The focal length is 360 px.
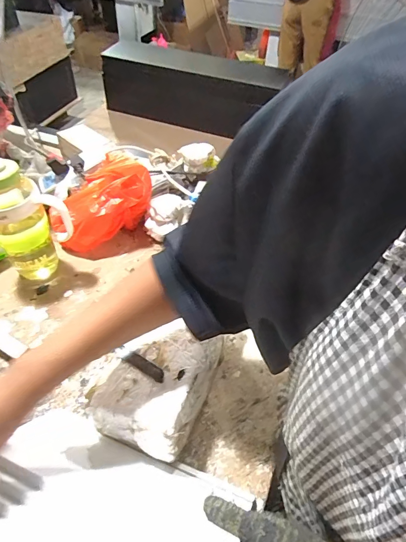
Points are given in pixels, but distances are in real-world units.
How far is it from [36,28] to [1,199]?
1.695m

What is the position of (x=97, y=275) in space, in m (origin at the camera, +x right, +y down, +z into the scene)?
(-0.203, 0.009, 0.695)

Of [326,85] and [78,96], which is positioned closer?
[326,85]

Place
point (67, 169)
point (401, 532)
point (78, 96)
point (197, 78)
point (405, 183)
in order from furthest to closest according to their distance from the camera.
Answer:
point (78, 96)
point (197, 78)
point (67, 169)
point (401, 532)
point (405, 183)

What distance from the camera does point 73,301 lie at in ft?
2.159

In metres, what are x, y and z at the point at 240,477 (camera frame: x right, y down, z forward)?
(0.047, 0.257, 0.452)

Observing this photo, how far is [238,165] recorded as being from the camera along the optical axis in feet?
0.937

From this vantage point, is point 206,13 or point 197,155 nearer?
point 197,155

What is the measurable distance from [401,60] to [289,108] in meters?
0.070

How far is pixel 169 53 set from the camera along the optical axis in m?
2.112

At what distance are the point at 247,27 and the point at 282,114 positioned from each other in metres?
2.322

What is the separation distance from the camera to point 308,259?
0.257 metres

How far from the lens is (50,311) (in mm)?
644

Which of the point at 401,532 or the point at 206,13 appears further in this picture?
the point at 206,13

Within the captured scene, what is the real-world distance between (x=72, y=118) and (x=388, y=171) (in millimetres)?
2407

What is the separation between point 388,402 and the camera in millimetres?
211

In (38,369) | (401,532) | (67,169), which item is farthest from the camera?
(67,169)

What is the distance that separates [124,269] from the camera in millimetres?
707

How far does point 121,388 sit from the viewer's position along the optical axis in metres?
0.441

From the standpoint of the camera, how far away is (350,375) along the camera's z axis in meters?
0.233

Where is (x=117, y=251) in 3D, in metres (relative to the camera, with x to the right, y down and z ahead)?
(-0.174, -0.039, 0.738)

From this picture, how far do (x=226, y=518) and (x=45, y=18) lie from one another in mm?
2256

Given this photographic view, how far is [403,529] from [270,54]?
2.252m
